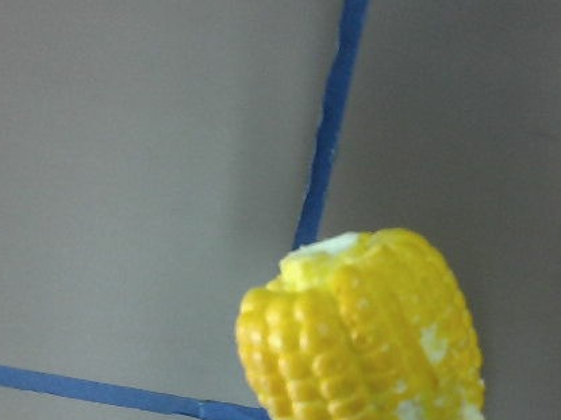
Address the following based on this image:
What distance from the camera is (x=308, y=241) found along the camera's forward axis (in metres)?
0.295

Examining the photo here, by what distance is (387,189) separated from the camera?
29.1 cm

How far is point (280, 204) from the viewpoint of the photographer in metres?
0.294

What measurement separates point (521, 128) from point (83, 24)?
7.95 inches

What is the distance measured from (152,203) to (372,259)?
187 millimetres

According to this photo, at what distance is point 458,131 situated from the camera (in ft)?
0.937

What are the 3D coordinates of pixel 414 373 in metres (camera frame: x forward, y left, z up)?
(0.121, -0.027, -0.033)

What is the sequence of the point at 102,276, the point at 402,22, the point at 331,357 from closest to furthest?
1. the point at 331,357
2. the point at 402,22
3. the point at 102,276

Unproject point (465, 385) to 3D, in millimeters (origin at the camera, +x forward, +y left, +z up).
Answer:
(126, -39, -37)

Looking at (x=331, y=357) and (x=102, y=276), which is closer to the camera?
(x=331, y=357)

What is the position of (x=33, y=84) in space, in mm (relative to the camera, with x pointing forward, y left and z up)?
(295, 110, 56)

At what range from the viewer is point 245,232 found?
0.297 metres

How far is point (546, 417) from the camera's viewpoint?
0.299 metres

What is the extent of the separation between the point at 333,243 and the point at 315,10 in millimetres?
174

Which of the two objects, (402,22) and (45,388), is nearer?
(402,22)

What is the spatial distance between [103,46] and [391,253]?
20.7cm

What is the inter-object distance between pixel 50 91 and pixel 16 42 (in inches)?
0.97

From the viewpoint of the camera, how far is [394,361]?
120 mm

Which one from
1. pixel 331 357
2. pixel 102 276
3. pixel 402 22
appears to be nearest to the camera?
pixel 331 357

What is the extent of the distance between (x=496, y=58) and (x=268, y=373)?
0.211m

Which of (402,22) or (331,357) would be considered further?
(402,22)

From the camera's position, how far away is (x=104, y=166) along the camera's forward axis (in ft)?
0.975

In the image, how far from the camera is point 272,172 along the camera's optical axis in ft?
0.961
